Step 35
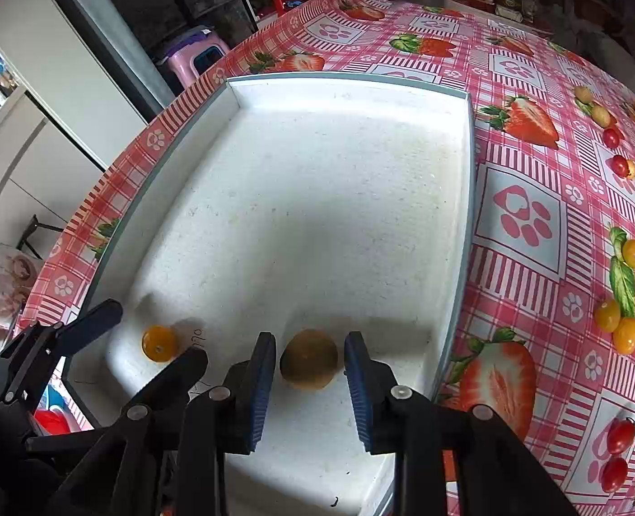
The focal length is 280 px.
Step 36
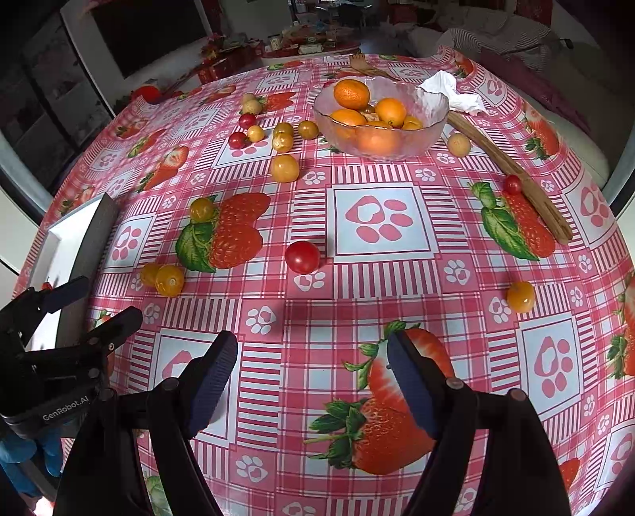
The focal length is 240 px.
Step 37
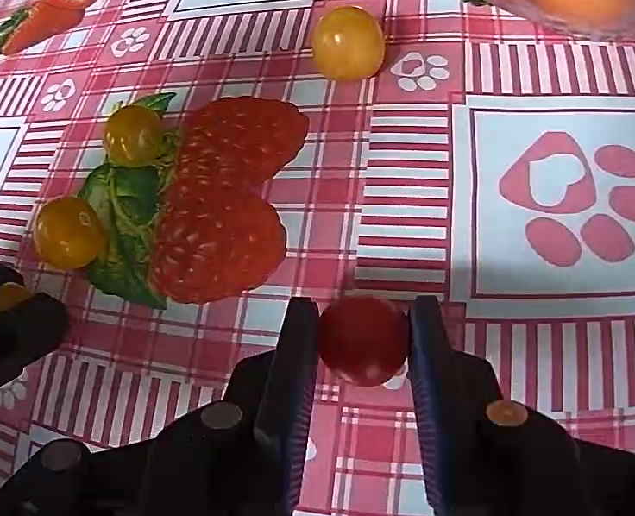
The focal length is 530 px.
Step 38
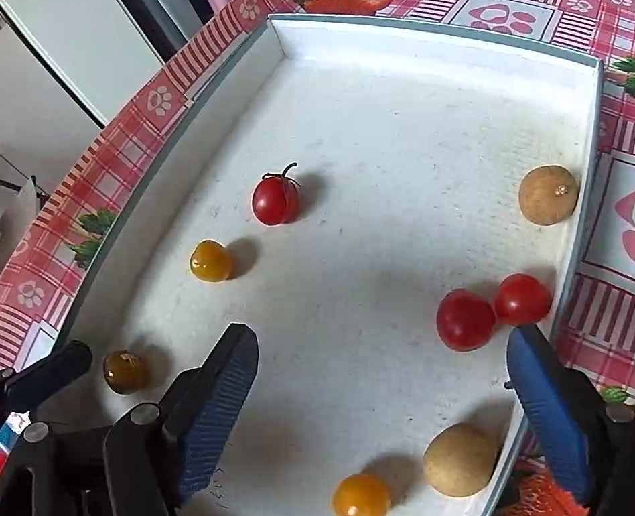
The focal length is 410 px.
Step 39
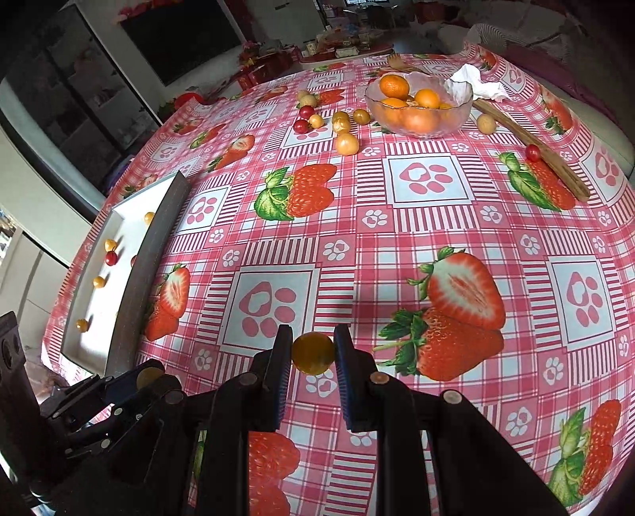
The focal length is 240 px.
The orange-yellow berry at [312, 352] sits 11.2 cm from the camera.
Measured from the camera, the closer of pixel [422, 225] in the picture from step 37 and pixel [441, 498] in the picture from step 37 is pixel [441, 498] in the picture from step 37.
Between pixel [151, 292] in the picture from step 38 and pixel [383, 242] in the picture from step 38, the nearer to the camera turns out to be pixel [383, 242] in the picture from step 38.
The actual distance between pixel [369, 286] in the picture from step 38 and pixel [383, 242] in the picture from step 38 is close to 2.2 cm.
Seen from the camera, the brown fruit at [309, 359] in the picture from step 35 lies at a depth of 10.9 cm.
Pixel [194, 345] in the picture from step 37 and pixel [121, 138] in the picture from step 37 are 7.3 cm apart.
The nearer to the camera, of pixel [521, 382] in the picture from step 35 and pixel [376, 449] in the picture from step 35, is pixel [376, 449] in the picture from step 35.
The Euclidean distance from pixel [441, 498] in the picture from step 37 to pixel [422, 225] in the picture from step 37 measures 8.7 cm.
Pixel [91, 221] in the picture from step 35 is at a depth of 17.2 cm.
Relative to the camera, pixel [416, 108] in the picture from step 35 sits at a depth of 17.7 cm.
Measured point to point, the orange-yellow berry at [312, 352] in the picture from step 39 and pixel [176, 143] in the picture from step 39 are 61.4 cm apart.
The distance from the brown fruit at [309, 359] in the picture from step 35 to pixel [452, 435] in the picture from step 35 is 6.5 cm.
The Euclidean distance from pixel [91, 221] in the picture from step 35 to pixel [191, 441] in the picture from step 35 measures 21.2 cm.
